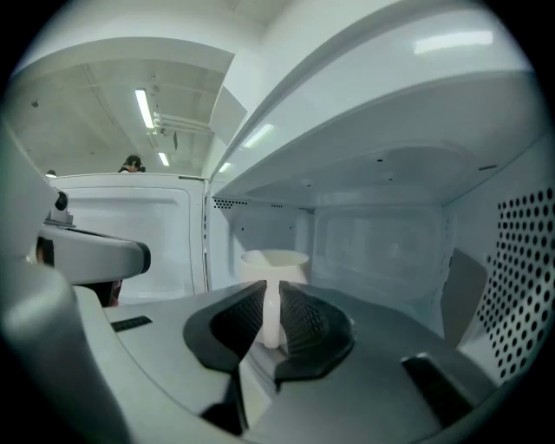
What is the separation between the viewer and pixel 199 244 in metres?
0.195

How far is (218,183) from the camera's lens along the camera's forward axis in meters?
0.156

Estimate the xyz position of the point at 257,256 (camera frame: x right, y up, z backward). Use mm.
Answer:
(-22, -46, -153)

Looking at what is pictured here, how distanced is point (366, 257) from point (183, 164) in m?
5.779

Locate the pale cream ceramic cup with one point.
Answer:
[276, 264]

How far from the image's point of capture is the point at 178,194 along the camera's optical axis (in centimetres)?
17.5

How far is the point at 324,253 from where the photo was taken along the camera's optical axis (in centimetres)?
33.5

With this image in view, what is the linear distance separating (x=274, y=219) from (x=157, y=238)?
0.734ft

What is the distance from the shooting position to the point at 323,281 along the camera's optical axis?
330mm

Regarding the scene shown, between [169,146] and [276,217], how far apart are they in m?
4.529

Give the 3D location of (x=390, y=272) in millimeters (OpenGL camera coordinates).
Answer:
(235, -112, -206)

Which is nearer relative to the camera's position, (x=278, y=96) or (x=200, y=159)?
(x=278, y=96)

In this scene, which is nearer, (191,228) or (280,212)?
(191,228)

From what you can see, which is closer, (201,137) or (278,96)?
(278,96)

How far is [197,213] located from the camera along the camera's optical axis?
192 millimetres

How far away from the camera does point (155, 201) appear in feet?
0.524

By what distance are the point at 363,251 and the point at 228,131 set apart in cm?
95.9

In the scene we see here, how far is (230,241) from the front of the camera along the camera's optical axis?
0.221 m
